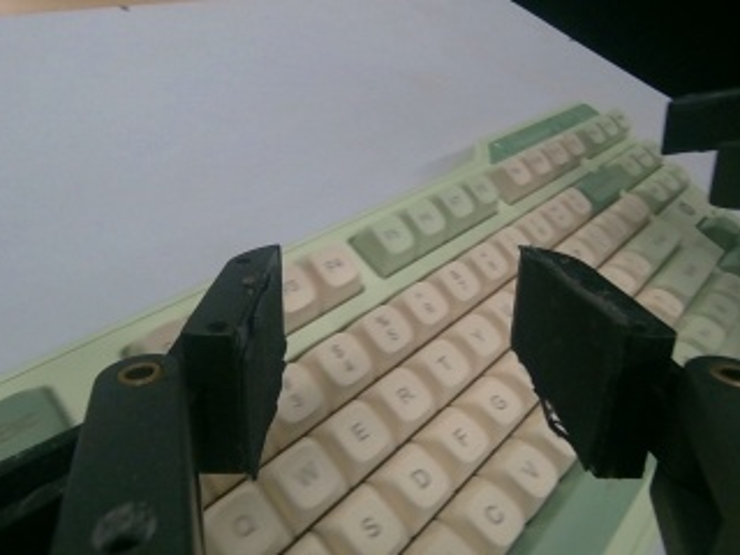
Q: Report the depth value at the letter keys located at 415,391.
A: 147 millimeters
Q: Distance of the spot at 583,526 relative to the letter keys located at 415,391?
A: 58 millimeters
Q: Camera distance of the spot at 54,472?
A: 64 millimeters
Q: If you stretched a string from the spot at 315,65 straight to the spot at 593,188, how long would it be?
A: 188 millimeters
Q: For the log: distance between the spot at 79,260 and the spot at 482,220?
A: 159 millimeters
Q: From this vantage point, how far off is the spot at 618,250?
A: 235 millimeters
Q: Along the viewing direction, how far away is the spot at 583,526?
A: 140 millimeters
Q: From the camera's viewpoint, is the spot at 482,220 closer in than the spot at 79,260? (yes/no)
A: no
